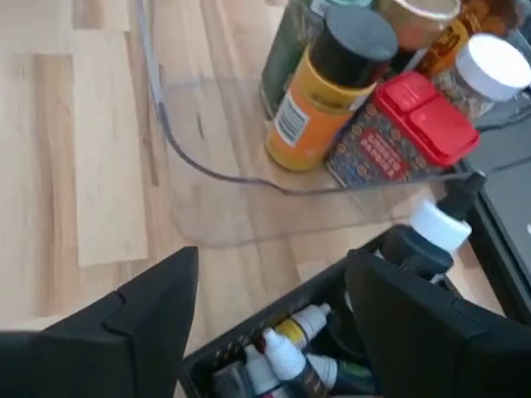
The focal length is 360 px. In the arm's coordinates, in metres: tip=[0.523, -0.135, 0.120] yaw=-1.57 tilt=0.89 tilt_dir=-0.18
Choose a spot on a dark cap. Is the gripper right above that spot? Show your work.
Dark cap: at (353, 50)
Spot straight below the gripper: (216, 330)
Offset right in the image ≈ 0.050 m
Offset up in the image ≈ 0.124 m
Image right, in the arm's axes = (cos(yaw), sin(yaw)) = (cos(-1.57), sin(-1.57)) = (0.001, -1.000)
Image up, in the arm's axes = (-sin(yaw), cos(yaw)) = (1.000, 0.001)
Move = offset right × image right + offset up × image up = 0.050 × (0.001, -1.000) + 0.124 × (1.000, 0.001) = (0.124, -0.050) m
Target = tip + move = (0.523, -0.135) + (0.124, -0.050) = (0.647, -0.185) m
Distance to move = √(0.124² + (-0.050)²) = 0.134 m
Lined up (within 0.02 m)? 0.134 ≥ 0.02, so no
